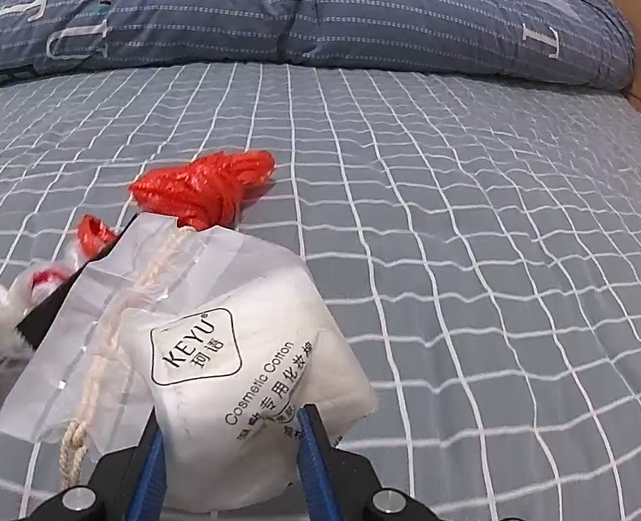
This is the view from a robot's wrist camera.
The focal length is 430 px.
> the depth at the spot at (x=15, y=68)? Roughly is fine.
about 0.70 m
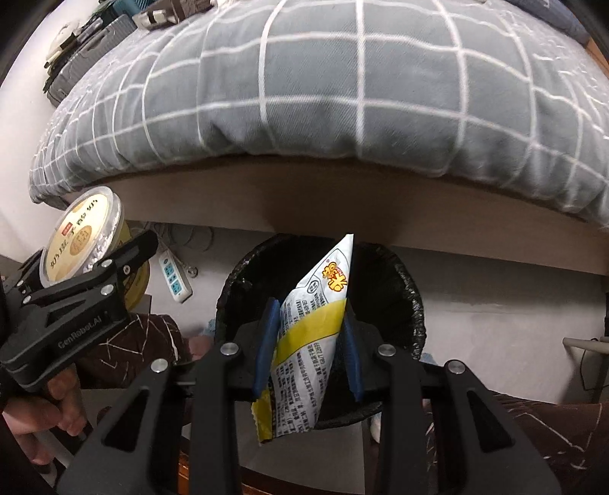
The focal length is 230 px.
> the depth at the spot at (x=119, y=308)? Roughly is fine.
about 0.08 m
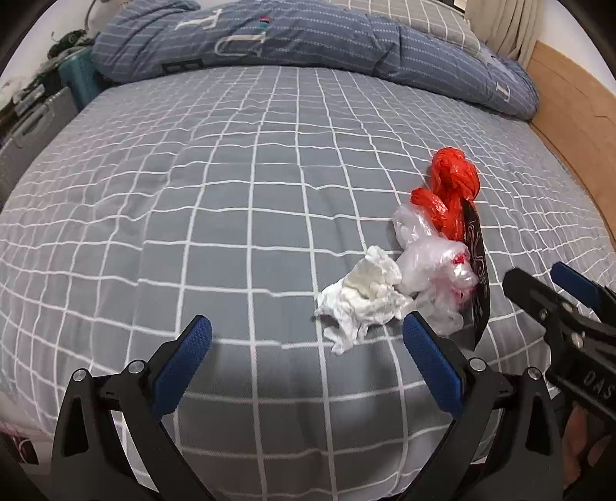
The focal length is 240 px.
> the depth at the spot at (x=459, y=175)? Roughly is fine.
about 0.18 m
